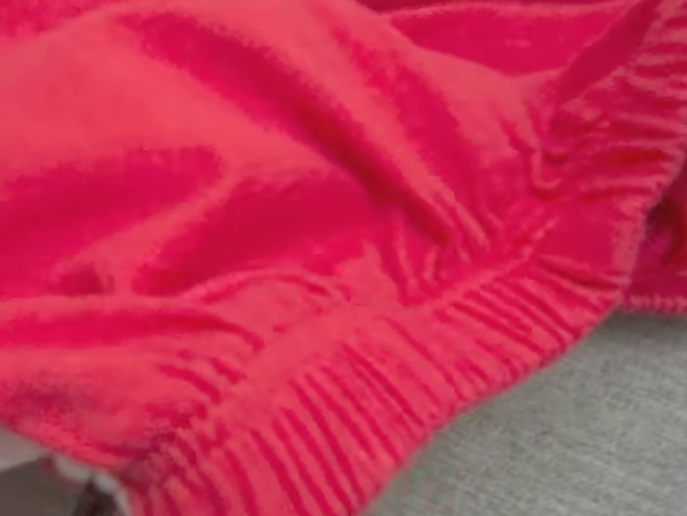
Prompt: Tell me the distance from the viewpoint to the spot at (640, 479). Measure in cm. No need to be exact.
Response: 15

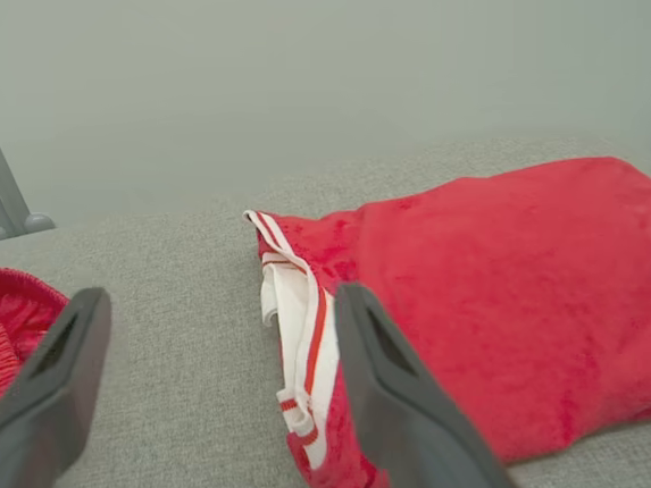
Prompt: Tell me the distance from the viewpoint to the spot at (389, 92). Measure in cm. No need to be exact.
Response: 79

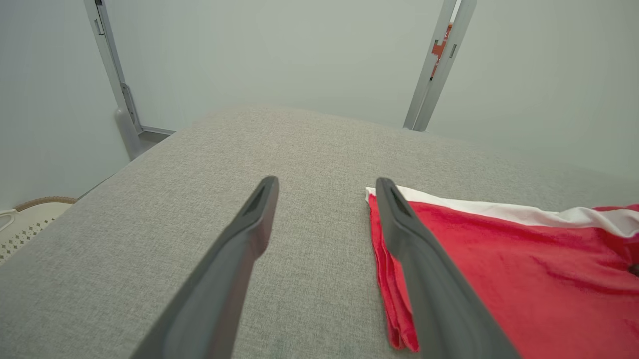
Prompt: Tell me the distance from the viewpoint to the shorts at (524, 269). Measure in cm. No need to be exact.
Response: 20

